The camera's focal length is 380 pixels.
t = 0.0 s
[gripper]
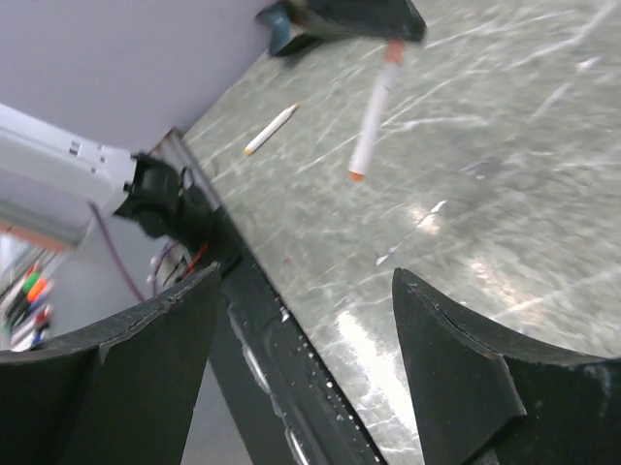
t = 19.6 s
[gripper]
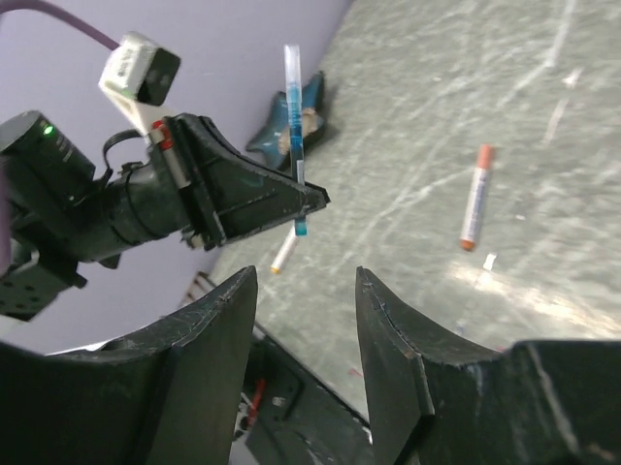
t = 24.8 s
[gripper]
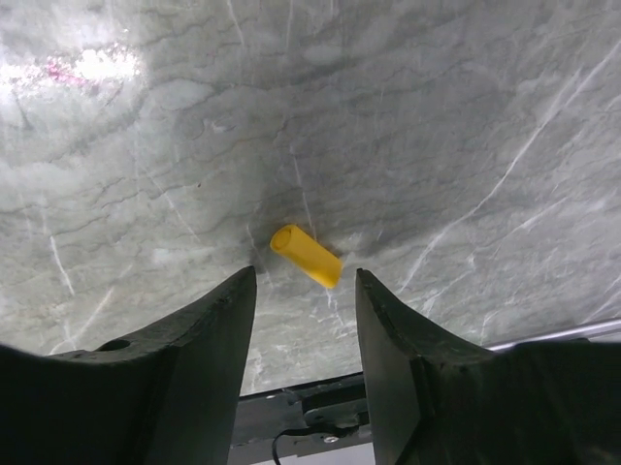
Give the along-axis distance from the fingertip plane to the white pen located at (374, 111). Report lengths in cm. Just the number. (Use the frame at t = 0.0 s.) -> 17.5
